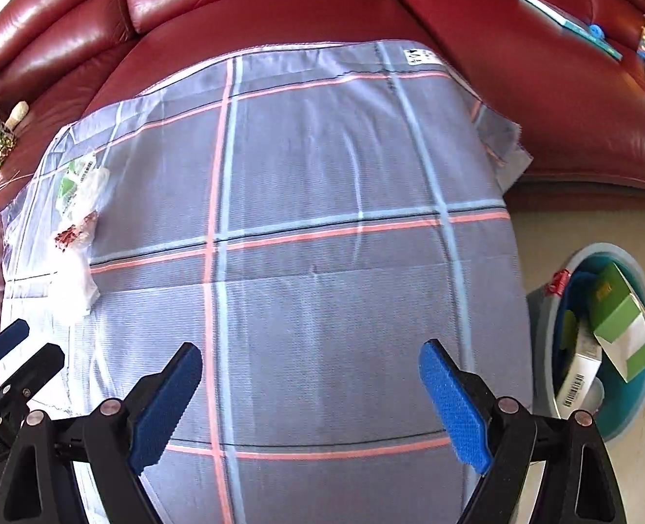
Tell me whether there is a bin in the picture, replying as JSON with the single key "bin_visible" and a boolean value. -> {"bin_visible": true}
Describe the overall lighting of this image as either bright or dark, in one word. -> Bright
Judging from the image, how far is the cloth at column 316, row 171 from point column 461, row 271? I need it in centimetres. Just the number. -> 13.2
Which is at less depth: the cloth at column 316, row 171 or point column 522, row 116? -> cloth at column 316, row 171
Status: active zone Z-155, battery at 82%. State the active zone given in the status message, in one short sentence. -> The active zone is Z-155.
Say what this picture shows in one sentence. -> Black gripper jaws with blue pads reach toward a grayish-blue plaid cloth with a crumpled plastic bag on it, with a red sofa behind and a bin of boxes to the right.
